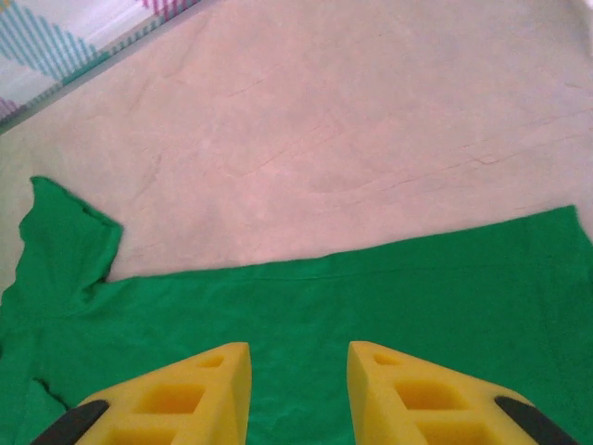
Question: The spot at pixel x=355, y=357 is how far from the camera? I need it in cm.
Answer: About 8.2 cm.

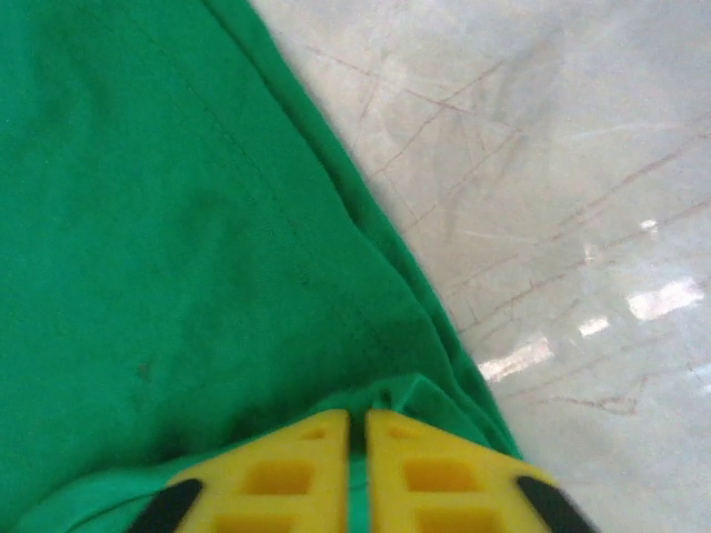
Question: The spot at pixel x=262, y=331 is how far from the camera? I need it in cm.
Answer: About 10.7 cm.

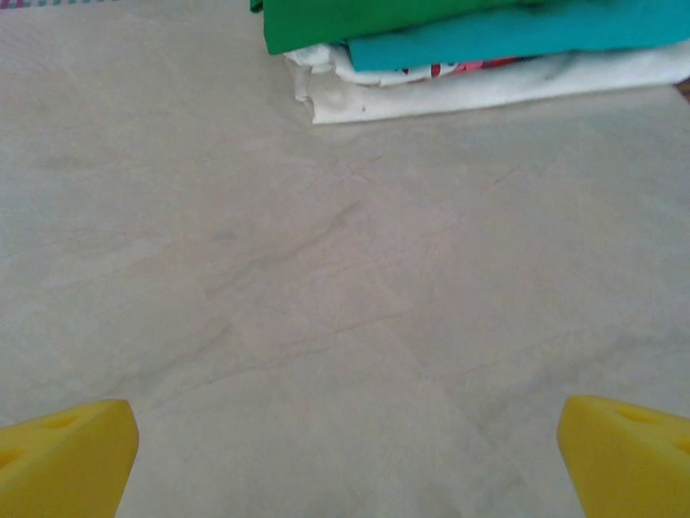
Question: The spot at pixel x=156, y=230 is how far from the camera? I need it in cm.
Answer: About 22.7 cm.

